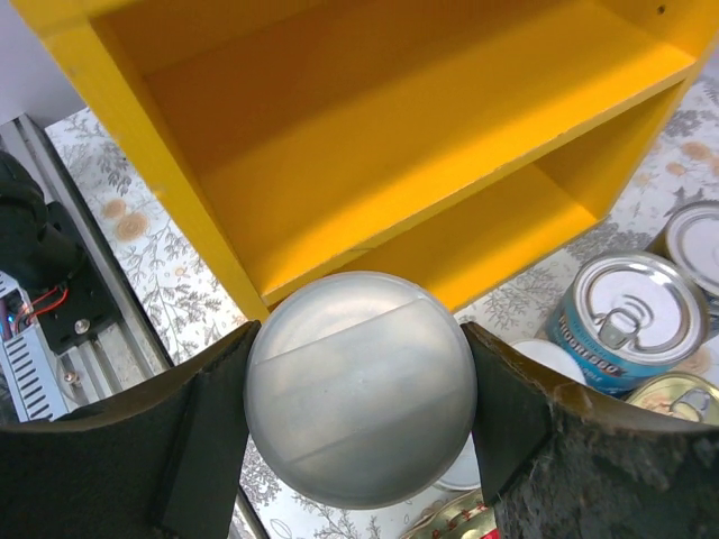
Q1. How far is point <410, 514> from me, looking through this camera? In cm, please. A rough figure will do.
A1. Point <410, 514> has a depth from the camera of 34 cm.

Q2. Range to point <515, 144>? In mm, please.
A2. Point <515, 144> appears at a camera distance of 261 mm.

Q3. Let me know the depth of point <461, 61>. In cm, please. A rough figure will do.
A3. The range from the camera to point <461, 61> is 30 cm.

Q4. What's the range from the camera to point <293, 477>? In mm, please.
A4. The estimated depth of point <293, 477> from the camera is 111 mm.

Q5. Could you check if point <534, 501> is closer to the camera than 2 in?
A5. no

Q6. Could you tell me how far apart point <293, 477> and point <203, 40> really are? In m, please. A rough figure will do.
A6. In the real scene, point <293, 477> and point <203, 40> are separated by 0.32 m, point to point.

